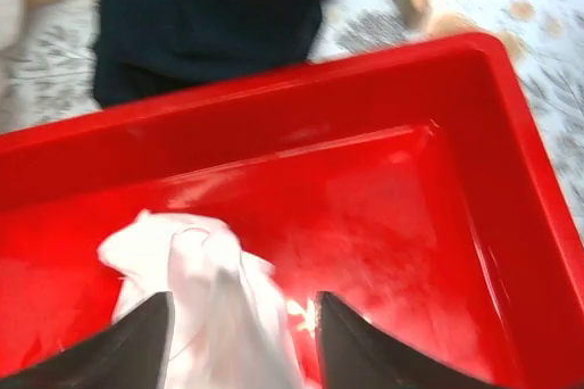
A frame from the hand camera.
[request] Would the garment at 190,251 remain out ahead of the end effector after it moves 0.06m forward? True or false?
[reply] true
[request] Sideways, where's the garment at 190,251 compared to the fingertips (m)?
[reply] 0.035 left
